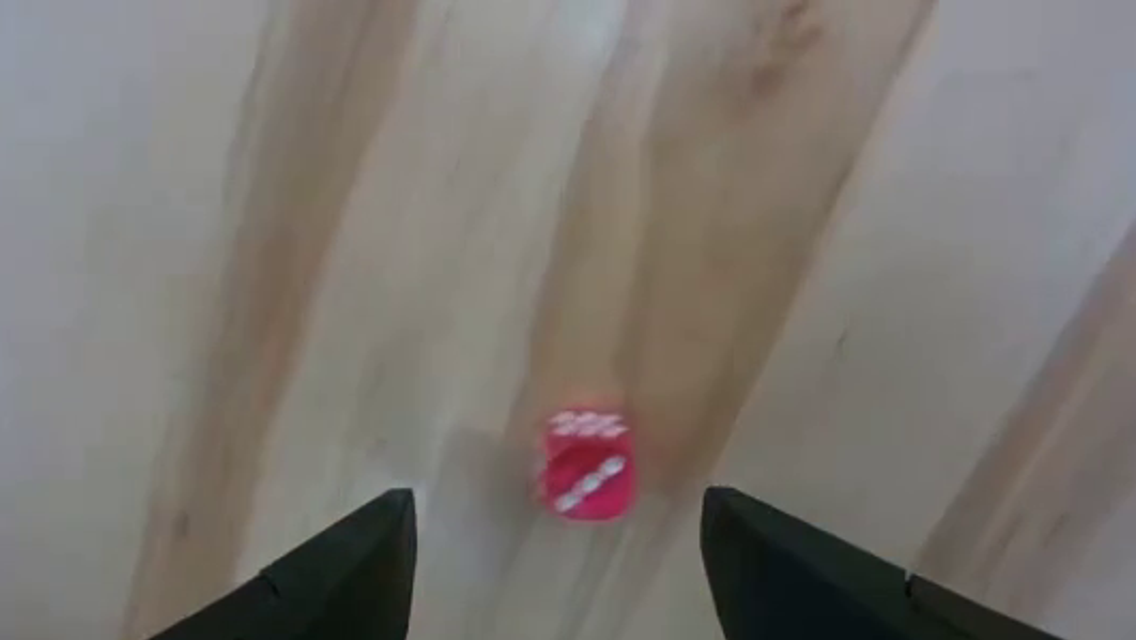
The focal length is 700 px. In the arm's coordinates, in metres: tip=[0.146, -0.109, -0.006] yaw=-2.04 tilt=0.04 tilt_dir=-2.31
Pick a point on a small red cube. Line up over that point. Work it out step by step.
Small red cube: pixel (591, 463)
Where the gripper would land: (561, 502)
Gap right in the image ~ 0.004 m
Gap up in the image ~ 0.007 m
Image right, in the arm's axes = (cos(yaw), sin(yaw)) = (cos(-2.04), sin(-2.04)) = (-0.452, -0.892)
Image up, in the arm's axes = (-sin(yaw), cos(yaw)) = (0.892, -0.452)
Move = gap right * image right + gap up * image up = 0.004 * (-0.452, -0.892) + 0.007 * (0.892, -0.452) = (0.004, -0.007) m
New position = tip + move = (0.146, -0.109) + (0.004, -0.007) = (0.150, -0.116) m
Distance to move = sqrt(0.004**2 + (-0.007)**2) = 0.008 m
Already lined up (within 0.02 m)? 0.008 < 0.02, so yes
